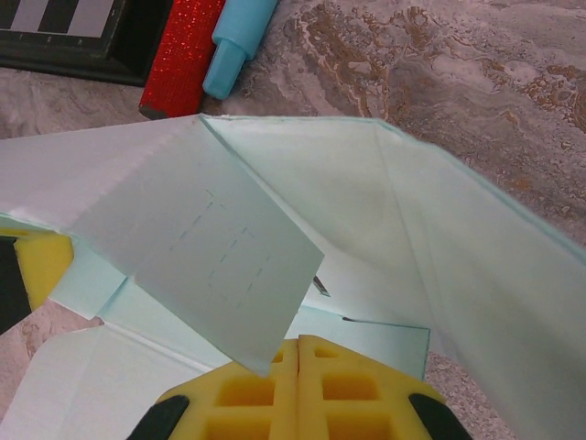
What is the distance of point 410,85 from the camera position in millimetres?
224

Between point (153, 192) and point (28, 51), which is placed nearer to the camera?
point (153, 192)

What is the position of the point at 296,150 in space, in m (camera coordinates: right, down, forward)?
(0.000, -0.015, 0.076)

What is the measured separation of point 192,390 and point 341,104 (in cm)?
21.0

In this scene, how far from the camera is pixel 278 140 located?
0.246ft

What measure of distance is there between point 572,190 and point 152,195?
0.208 metres

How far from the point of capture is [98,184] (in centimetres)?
6.4

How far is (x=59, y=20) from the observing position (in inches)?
11.61

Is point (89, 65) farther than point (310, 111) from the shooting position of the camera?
Yes

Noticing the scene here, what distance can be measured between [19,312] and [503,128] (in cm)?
26.4

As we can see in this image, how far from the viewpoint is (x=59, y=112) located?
1.120 ft

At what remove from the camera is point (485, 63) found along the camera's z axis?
0.210 m

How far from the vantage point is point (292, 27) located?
26.2 centimetres

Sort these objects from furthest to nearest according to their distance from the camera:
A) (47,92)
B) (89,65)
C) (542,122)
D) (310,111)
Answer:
1. (47,92)
2. (89,65)
3. (310,111)
4. (542,122)

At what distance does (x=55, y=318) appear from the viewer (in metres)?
0.299

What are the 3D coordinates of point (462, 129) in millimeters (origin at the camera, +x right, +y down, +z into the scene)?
(99, -53, 208)

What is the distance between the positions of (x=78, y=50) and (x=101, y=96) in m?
0.050

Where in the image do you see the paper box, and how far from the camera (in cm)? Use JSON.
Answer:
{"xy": [211, 237], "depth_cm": 7.2}
